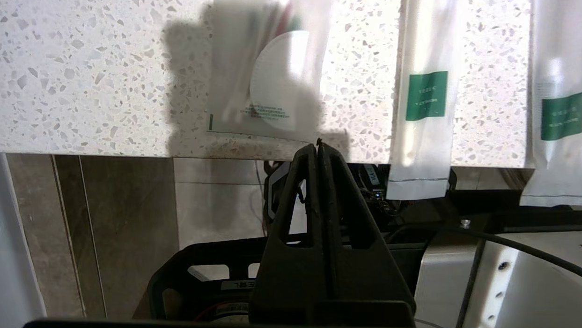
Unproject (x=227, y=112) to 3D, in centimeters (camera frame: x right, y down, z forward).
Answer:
(-3.9, -3.2, 18.8)

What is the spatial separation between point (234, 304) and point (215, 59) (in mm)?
185

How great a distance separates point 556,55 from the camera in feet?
0.62

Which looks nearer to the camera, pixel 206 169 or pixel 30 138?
pixel 30 138

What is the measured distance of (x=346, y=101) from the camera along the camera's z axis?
0.648 ft

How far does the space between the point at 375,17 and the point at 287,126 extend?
8.3 centimetres

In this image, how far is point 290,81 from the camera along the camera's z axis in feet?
0.60

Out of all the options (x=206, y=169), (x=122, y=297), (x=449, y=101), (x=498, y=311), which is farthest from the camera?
(x=206, y=169)

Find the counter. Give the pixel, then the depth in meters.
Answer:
[86, 67], 0.176 meters

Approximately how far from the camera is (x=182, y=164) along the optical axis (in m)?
1.12

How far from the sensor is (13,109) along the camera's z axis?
0.18m

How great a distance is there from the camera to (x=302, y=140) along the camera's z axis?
19.9 centimetres

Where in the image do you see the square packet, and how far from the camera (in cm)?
[268,86], 18.3 cm

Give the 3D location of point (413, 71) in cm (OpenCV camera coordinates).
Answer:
(7.3, -5.5, 18.2)

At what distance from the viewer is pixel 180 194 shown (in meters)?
1.17

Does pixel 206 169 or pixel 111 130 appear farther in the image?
pixel 206 169

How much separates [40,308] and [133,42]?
586mm

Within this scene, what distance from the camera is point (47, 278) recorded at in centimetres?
51.3

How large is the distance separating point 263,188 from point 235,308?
95.1 cm
